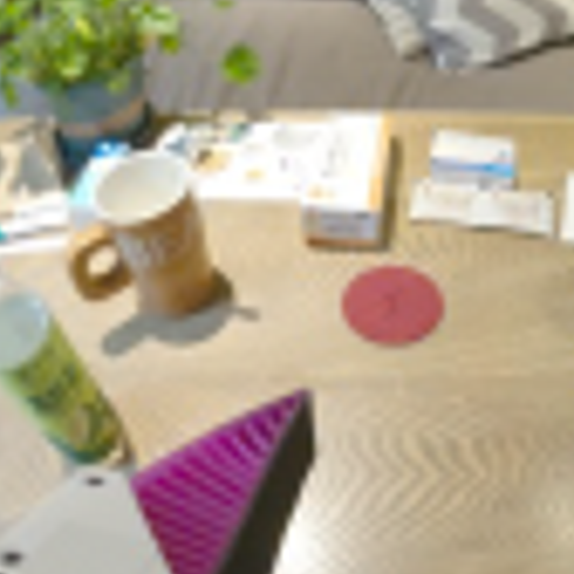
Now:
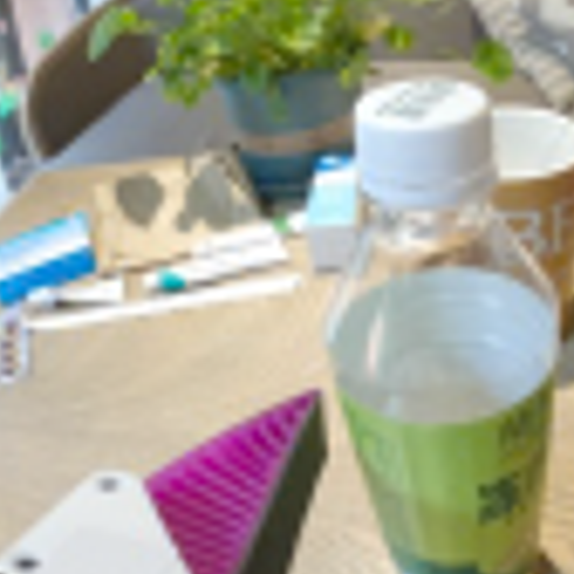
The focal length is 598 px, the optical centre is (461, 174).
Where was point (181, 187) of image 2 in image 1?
[14, 160]
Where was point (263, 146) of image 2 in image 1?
[68, 130]
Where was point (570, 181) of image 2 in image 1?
[157, 223]
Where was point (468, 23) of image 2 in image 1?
out of view
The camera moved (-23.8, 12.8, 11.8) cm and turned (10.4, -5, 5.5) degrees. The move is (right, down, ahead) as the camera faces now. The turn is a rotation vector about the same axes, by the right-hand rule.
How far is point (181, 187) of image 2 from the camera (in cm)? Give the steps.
Match in image 1: (14, 160)
Lens distortion: too large to triangulate
Estimated depth ≈ 49.4 cm
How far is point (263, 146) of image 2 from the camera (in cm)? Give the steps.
Match in image 1: (68, 130)
Lens distortion: too large to triangulate
Estimated depth ≈ 51.4 cm
